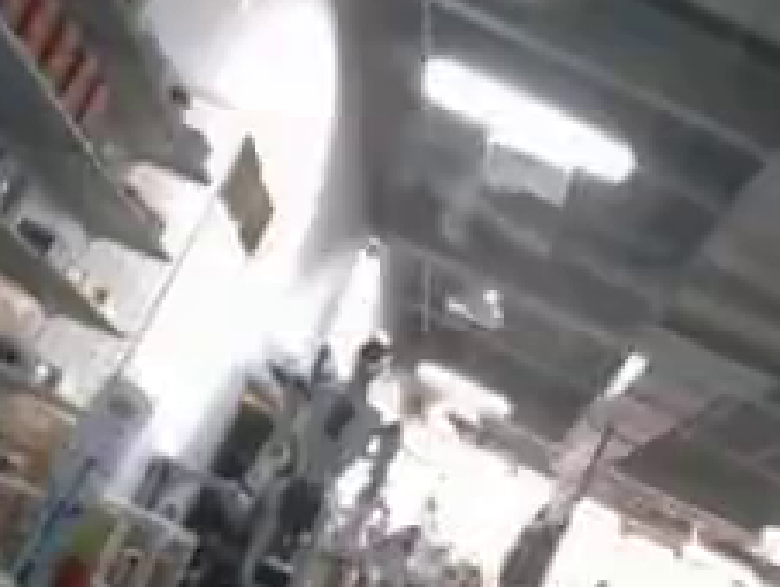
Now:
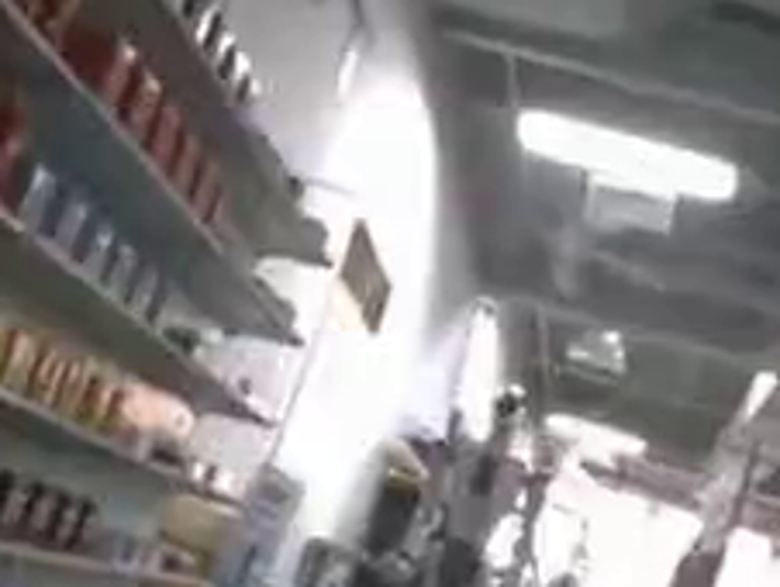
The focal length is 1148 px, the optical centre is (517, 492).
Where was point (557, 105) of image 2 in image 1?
[467, 57]
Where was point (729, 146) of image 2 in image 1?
[630, 129]
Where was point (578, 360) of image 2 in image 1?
[456, 313]
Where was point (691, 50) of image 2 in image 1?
[606, 26]
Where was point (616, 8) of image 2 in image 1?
out of view
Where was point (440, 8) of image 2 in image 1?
out of view
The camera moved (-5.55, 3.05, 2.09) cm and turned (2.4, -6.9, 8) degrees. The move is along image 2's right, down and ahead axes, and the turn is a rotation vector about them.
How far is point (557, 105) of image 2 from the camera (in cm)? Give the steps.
Match in image 1: (467, 57)
Lens distortion: small
Corrected for the turn = (467, 57) rotated by (-2.4, 6.9, -8) degrees = (549, 113)
Parallax in x = 549 - 557 = -8 px, too small to triangulate
Estimated depth: about 655.4 cm
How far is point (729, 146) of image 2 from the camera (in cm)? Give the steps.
Match in image 1: (630, 129)
Lens distortion: small
Corrected for the turn = (630, 129) rotated by (-2.4, 6.9, -8) degrees = (720, 154)
Parallax in x = 720 - 729 = -9 px, too small to triangulate
Estimated depth: about 632.8 cm
